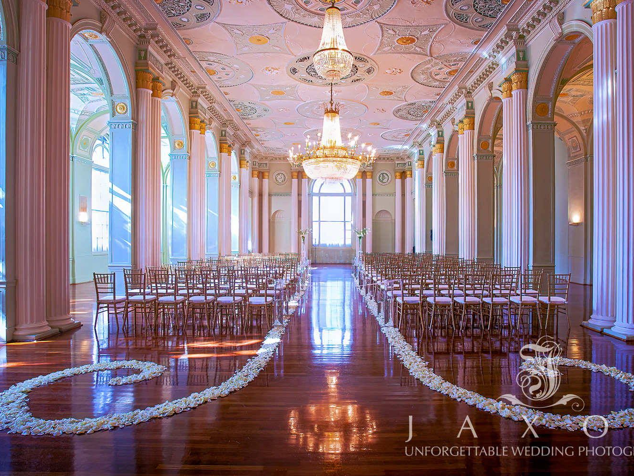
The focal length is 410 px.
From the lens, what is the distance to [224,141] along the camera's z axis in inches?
666

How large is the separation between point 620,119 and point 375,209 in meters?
20.1

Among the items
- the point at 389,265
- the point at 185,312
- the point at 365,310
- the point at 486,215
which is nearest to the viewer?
the point at 185,312

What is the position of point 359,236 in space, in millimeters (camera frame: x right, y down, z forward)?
(2371, -96, 22681)

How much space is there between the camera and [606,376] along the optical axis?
13.7 ft

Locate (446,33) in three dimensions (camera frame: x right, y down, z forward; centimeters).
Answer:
(313, -493, 977)

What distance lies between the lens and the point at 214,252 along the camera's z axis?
15.9 meters

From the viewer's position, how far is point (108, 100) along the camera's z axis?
936 centimetres

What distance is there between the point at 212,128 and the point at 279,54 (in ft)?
19.1

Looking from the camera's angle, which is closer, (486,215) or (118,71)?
(118,71)

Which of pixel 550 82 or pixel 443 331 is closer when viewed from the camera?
pixel 443 331

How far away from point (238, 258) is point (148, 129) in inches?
229

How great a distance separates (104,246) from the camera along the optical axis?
677 inches

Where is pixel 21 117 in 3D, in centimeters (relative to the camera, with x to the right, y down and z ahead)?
(-419, -171, 596)

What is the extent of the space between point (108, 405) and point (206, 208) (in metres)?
13.1

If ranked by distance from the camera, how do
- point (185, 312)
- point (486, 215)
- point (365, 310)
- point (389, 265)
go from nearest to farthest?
point (185, 312), point (365, 310), point (389, 265), point (486, 215)

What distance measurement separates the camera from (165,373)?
4.48 meters

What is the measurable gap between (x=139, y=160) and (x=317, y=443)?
27.7ft

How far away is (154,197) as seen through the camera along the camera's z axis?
9.91 meters

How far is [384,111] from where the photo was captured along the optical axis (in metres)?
16.6

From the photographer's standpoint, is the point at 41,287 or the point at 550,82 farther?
the point at 550,82

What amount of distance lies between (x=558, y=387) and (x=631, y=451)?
1160 mm

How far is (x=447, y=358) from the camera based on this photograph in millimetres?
4916
